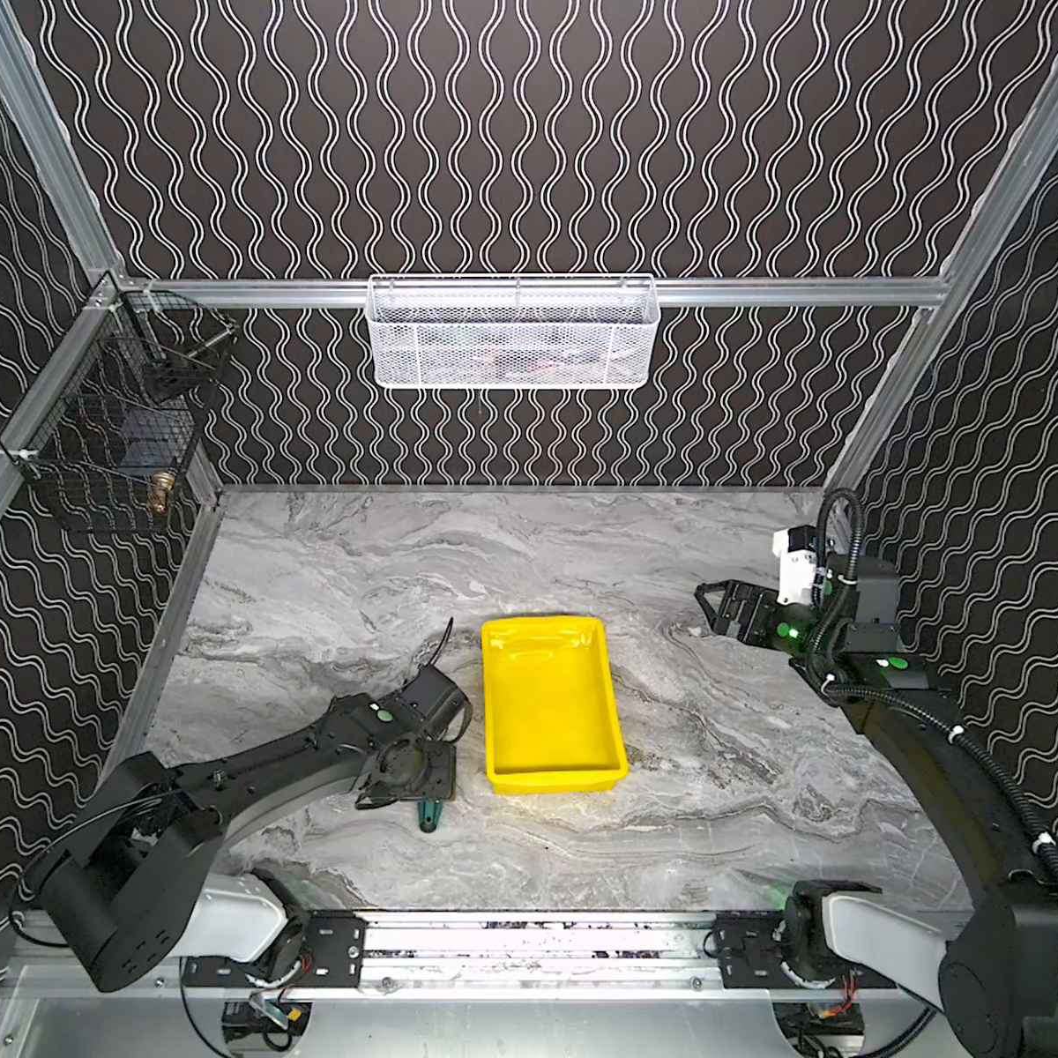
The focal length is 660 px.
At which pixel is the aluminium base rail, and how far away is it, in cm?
(403, 954), 76.7 cm
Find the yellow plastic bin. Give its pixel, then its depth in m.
(551, 709), 0.935 m
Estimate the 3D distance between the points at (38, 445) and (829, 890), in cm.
97.1
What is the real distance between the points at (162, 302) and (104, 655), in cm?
51.1
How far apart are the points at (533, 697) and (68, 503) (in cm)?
67.3
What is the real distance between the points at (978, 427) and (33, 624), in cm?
125.9
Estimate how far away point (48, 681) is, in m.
0.815
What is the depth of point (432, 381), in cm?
92.6
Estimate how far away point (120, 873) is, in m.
0.450
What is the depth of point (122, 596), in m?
0.979
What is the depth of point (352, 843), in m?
0.846
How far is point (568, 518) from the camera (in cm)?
120.1
